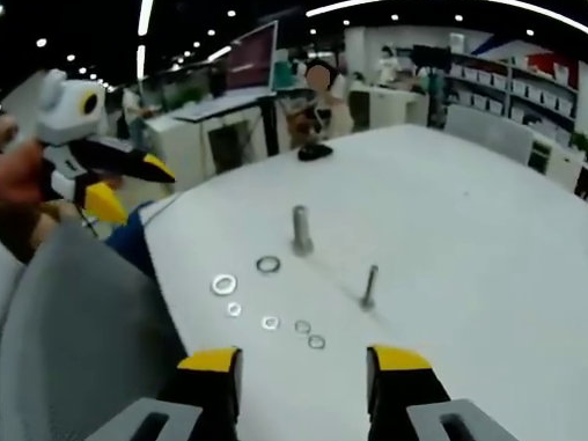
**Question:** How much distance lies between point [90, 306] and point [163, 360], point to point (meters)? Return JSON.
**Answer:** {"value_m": 0.110}

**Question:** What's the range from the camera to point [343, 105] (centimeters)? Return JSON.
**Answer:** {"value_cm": 213.6}

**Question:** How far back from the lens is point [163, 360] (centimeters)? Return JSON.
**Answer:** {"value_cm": 22.9}

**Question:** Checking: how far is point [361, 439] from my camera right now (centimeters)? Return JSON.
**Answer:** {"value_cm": 13.6}

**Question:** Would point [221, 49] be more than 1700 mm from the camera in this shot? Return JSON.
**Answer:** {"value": true}

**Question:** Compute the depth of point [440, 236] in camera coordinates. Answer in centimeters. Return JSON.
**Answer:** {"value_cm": 34.5}

